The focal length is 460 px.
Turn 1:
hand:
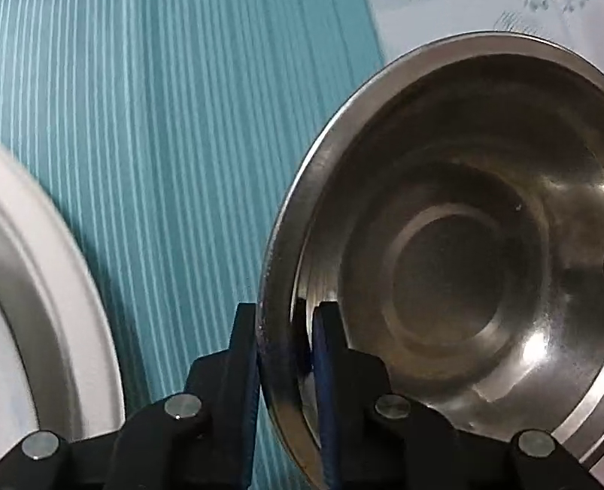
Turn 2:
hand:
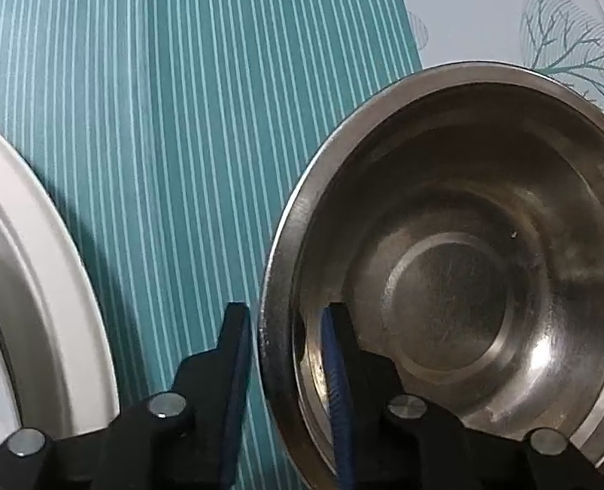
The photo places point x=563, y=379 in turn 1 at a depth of 0.153 m.
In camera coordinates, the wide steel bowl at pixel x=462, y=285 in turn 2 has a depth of 0.165 m.
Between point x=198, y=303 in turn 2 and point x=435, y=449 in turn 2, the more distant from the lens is point x=198, y=303 in turn 2.
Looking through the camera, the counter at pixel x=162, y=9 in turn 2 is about 0.156 m away.
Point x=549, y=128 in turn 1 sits 0.136 m from the camera.
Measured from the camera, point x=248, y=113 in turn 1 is 0.181 m away.
